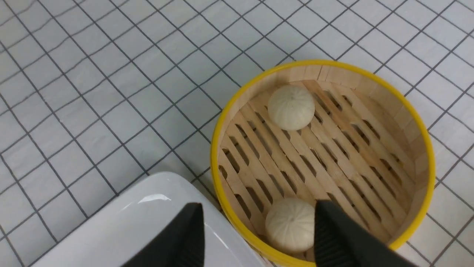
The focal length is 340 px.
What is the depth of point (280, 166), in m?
0.374
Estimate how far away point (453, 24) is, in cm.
46.6
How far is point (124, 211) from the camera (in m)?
0.381
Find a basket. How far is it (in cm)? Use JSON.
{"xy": [354, 160], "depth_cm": 36.9}
